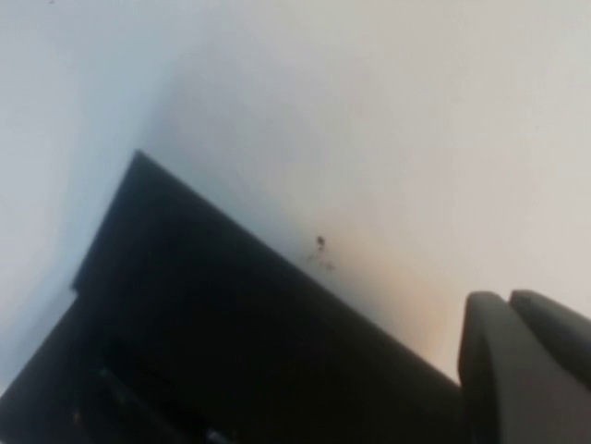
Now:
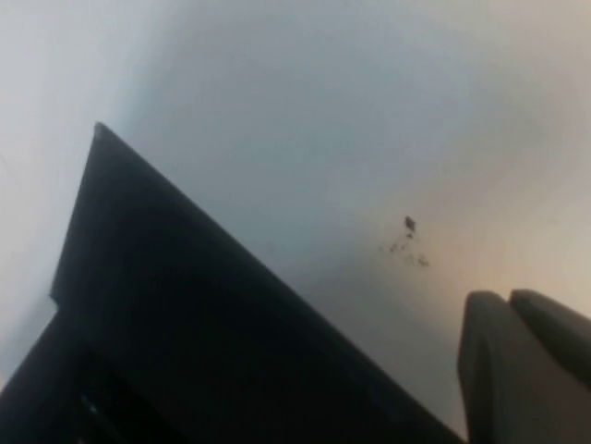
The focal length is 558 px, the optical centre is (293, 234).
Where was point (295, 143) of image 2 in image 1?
[247, 194]
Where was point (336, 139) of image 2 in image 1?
[277, 191]
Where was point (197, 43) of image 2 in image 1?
[174, 126]
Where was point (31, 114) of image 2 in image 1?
[35, 177]
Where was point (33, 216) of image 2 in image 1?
[31, 257]
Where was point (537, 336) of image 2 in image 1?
on the gripper
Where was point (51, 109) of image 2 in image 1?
[52, 173]
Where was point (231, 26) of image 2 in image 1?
[200, 116]
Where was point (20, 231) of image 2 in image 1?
[18, 270]
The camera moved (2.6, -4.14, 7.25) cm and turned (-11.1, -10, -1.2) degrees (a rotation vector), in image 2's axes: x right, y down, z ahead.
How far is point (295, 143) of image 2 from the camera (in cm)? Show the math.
In image 1: (247, 194)
Lens distortion: small
With the camera's turn undone = (247, 194) rotated by (11.1, 10, 1.2) degrees = (347, 82)
Disparity in y = 82 - 143 = -61 px
Pixels from centre = 82 - 234 = -152 px
Depth = (focal length * move down - pixels from centre * move ahead) / disparity = (558 * (-4.14) - (-152) * 7.25) / (-61) = (-2310.12 - (-1102)) / (-61) = -1208.12 / (-61) = 19.8 cm
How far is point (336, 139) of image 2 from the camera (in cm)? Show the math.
In image 1: (277, 191)
Lens distortion: small
With the camera's turn undone = (277, 191) rotated by (11.1, 10, 1.2) degrees = (379, 79)
Disparity in y = 79 - 139 = -60 px
Pixels from centre = 79 - 234 = -155 px
Depth = (focal length * move down - pixels from centre * move ahead) / disparity = (558 * (-4.14) - (-155) * 7.25) / (-60) = (-2310.12 - (-1123.75)) / (-60) = -1186.37 / (-60) = 19.8 cm
